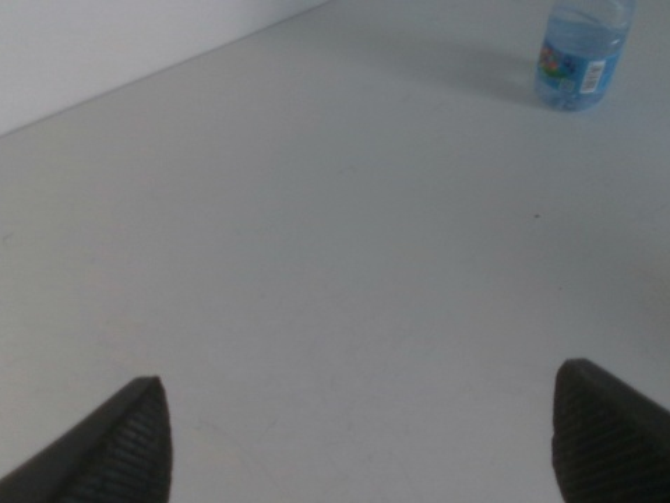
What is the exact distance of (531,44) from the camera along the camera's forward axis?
629 millimetres

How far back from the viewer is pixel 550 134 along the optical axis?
550 mm

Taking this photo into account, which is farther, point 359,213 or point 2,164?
point 2,164

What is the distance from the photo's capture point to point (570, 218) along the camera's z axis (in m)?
0.493

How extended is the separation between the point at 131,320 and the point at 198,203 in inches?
4.53

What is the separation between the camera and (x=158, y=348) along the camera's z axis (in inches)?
17.08

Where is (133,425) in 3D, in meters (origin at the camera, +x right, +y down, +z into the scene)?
(-0.031, 0.027, 0.099)

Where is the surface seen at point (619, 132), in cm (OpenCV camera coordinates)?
(24.7, -10.4, 54.8)

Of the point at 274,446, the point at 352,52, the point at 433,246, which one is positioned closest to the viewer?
the point at 274,446

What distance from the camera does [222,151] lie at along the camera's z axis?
21.74 inches

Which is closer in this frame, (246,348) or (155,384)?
(155,384)

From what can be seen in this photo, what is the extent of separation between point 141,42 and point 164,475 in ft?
1.838

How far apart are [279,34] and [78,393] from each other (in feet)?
1.355

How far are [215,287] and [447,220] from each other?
18.6 cm

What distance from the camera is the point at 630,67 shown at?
0.600m

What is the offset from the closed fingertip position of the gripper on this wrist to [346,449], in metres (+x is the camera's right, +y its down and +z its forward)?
(0.001, 0.090, 0.269)

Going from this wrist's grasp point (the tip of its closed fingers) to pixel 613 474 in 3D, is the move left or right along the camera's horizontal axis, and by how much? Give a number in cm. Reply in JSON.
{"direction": "right", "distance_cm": 3.6}

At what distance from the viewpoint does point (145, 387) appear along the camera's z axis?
109mm

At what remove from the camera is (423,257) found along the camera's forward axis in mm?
475

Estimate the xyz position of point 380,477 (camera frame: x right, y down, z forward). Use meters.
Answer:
(0.027, 0.135, 0.378)

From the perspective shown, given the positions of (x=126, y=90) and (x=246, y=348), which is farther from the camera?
(x=126, y=90)

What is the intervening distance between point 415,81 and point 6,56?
35.6 centimetres

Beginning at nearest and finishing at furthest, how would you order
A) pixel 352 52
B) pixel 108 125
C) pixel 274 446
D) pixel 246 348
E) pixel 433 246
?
pixel 274 446 < pixel 246 348 < pixel 433 246 < pixel 108 125 < pixel 352 52

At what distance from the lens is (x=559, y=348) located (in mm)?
426

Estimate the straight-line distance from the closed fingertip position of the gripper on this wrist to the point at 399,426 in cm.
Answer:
28.9

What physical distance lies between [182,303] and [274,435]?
0.398ft

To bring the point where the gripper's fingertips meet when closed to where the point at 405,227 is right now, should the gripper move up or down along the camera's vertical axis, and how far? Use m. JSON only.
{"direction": "up", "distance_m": 0.050}
